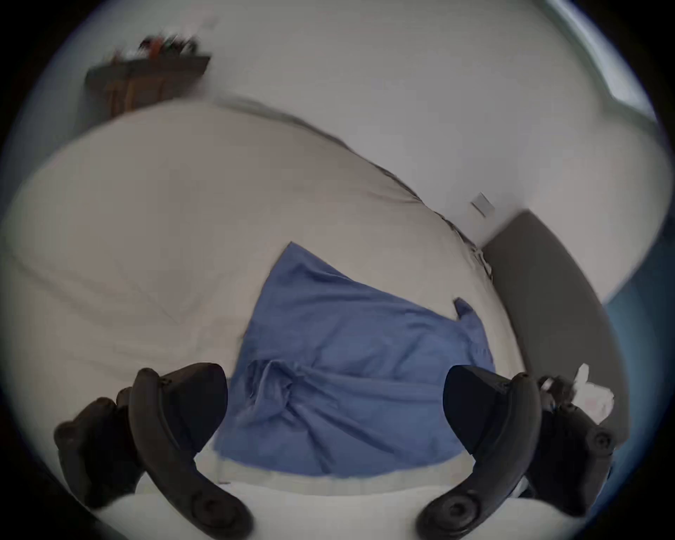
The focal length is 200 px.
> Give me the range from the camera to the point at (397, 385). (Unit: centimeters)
Around 29.9 cm
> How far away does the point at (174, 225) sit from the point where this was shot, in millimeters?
Around 270 mm
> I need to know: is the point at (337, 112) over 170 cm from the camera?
No
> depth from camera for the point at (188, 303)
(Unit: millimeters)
Around 220 mm
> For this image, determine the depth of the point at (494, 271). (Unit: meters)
Around 1.022 m
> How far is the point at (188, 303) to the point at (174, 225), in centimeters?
Around 15.9 cm
